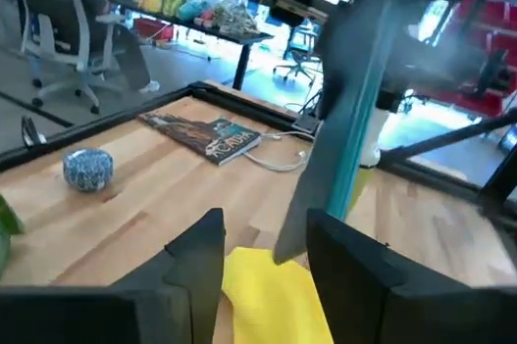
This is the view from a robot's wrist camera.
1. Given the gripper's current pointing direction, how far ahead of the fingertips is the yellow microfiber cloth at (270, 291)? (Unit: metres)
About 0.194 metres along the axis.
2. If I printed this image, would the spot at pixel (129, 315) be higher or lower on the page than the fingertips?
In the image, the spot at pixel (129, 315) appears lower than the fingertips.
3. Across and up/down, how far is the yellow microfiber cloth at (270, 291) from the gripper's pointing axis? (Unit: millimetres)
It's 24 millimetres to the right and 194 millimetres down in the gripper's frame.
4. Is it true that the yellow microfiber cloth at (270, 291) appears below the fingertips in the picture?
Yes.
